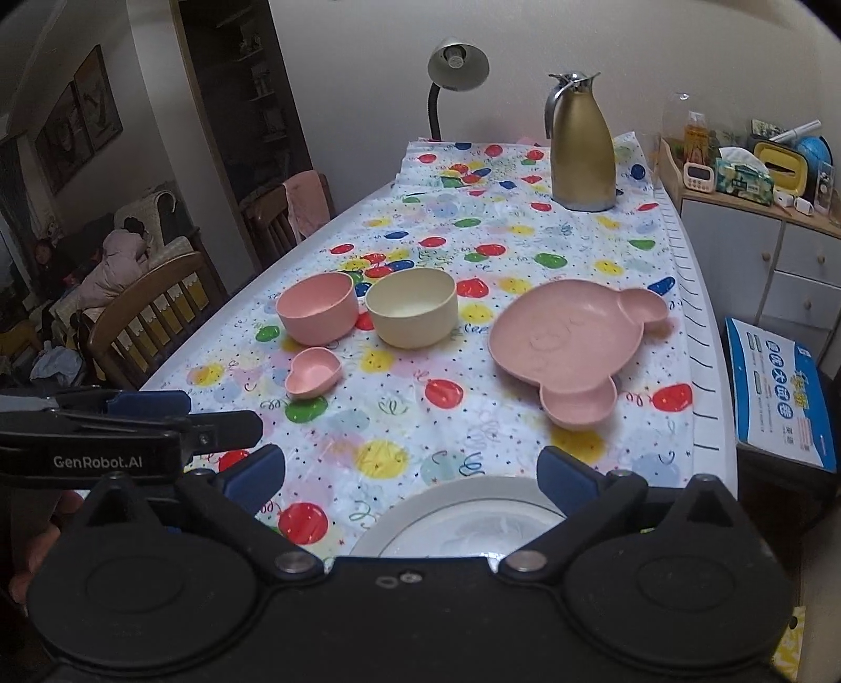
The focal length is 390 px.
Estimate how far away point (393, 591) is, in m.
0.05
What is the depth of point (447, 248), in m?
0.65
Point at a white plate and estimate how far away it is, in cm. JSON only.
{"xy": [477, 515], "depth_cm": 27.0}
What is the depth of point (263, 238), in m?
1.12
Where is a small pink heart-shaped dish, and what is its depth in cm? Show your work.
Position in the image: (316, 368)
Endpoints: (287, 392), (335, 354)
Apparent span = sqrt((335 - 287)^2 + (392 - 354)^2) = 61 px
Actual span: about 7.1 cm
Distance = focal length * actual span / apparent span = 390 * 7.1 / 61 = 45.4 cm
